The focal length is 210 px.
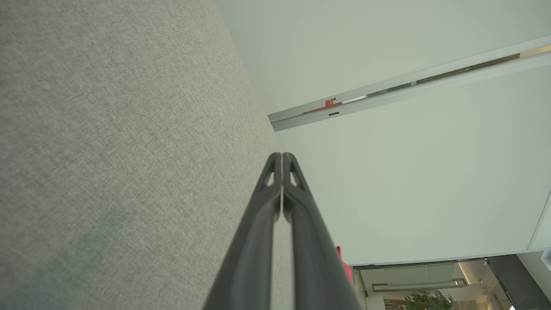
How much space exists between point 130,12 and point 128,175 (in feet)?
0.461

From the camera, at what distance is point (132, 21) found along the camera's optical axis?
173 millimetres

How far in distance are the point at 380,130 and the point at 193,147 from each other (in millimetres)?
695

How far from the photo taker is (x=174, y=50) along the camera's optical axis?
0.213 meters

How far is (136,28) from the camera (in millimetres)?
175

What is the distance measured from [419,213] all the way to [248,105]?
0.924 meters

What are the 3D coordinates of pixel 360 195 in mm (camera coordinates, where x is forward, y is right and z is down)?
(897, 366, 205)

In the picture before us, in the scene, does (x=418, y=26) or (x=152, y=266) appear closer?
(x=152, y=266)

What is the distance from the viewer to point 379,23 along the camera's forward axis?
56.8 cm

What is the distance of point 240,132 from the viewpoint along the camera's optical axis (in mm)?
299

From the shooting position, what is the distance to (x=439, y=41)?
565mm

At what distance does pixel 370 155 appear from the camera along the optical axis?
78.6cm

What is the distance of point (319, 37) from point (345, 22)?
3.16 inches

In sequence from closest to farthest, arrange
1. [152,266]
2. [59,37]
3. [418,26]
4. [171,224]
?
1. [59,37]
2. [152,266]
3. [171,224]
4. [418,26]

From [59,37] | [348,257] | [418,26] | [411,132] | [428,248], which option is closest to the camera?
[59,37]

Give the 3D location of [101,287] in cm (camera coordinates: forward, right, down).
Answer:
(12.0, -10.5, 8.5)

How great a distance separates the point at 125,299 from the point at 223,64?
28.1cm

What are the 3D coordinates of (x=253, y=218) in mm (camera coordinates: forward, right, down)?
(65, -7, 22)

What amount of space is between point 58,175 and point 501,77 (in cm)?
94.4

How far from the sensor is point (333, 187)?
0.899 metres

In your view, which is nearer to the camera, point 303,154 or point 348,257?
point 303,154

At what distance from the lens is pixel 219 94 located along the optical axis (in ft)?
0.889

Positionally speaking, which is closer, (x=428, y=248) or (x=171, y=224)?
(x=171, y=224)
